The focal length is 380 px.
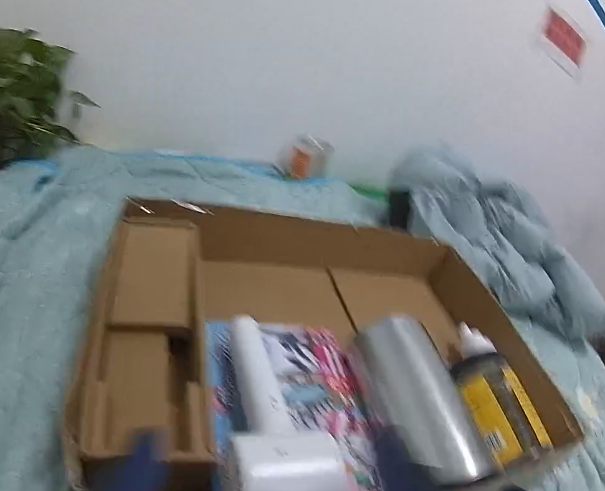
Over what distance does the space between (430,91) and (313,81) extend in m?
0.337

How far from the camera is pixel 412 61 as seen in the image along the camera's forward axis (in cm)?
92.4

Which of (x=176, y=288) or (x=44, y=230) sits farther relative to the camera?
(x=44, y=230)

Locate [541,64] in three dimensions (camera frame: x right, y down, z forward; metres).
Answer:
(0.800, -0.655, 1.006)

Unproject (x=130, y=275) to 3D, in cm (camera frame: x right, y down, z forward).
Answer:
(-16.0, 2.4, 33.5)

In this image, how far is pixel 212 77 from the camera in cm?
82.2

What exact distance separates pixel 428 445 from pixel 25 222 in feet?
1.849

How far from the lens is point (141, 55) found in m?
0.740

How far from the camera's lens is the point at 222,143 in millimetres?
912

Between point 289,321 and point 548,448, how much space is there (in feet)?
1.011

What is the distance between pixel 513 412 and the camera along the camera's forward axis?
27.7 cm

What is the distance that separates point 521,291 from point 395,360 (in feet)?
1.358

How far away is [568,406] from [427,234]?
37.1cm

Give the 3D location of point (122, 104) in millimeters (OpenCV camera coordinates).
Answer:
(-400, -349, 786)

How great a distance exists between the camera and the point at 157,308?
1.031ft

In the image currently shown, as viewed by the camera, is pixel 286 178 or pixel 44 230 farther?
pixel 286 178

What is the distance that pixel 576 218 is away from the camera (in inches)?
57.09

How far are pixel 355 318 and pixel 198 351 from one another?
238mm

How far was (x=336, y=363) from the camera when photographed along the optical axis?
13.43 inches

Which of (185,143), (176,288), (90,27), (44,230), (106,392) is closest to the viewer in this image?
(106,392)

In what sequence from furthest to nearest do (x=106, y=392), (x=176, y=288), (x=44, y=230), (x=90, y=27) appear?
1. (x=90, y=27)
2. (x=44, y=230)
3. (x=176, y=288)
4. (x=106, y=392)

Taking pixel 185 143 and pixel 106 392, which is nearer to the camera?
pixel 106 392

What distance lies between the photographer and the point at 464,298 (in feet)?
1.696
